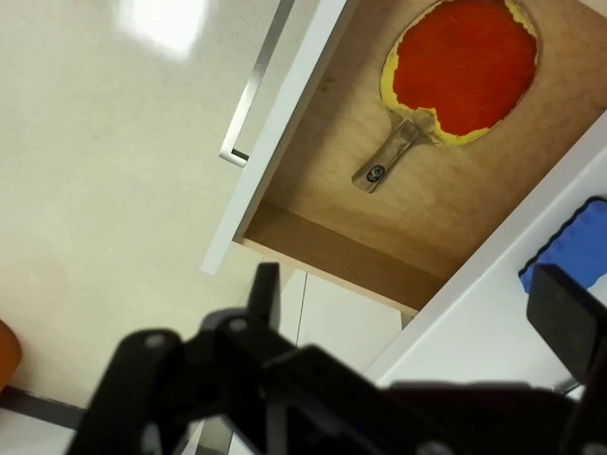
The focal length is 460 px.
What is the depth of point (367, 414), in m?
0.079
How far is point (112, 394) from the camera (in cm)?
9.1
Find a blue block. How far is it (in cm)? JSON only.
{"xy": [591, 242], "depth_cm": 40.1}
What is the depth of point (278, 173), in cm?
58.6
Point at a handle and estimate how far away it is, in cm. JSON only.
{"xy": [386, 158], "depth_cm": 55.9}
